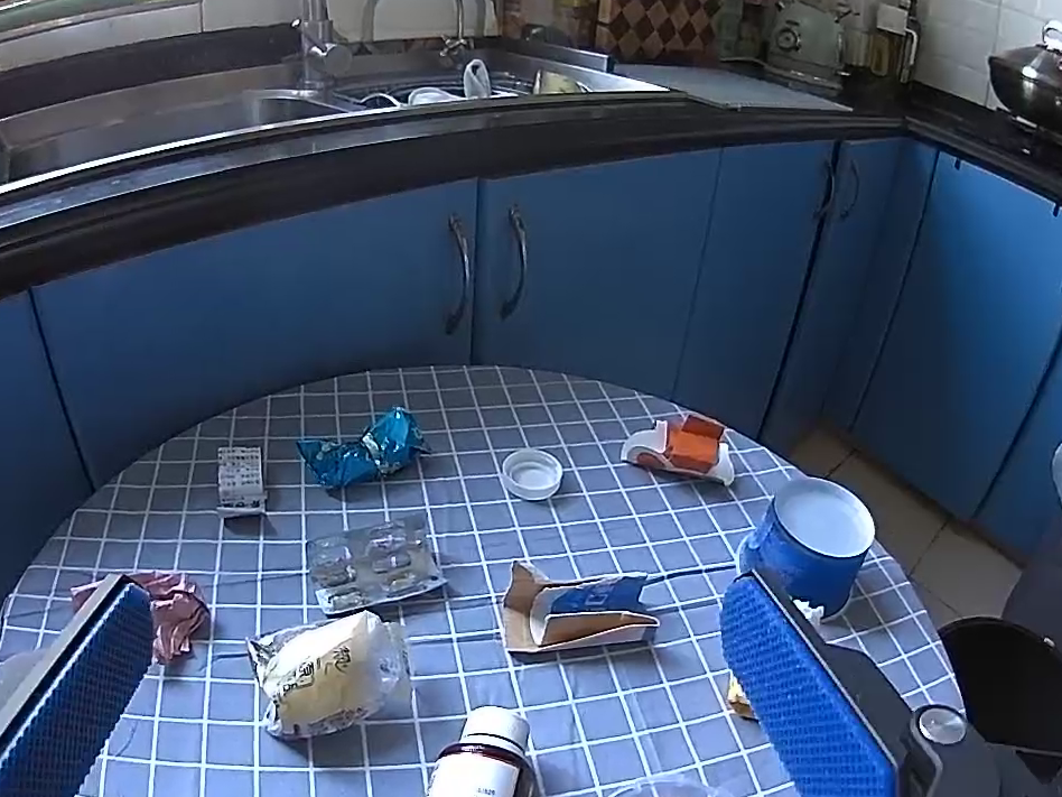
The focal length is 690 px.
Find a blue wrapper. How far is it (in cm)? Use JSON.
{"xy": [365, 447], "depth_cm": 44.3}
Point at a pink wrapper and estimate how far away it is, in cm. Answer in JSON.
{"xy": [175, 610], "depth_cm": 33.9}
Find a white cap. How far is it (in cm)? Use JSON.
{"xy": [531, 472], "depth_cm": 46.2}
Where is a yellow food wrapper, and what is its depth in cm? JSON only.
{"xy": [332, 672], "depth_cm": 29.3}
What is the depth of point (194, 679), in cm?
32.4
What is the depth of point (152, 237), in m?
0.43
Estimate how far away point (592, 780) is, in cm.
28.5
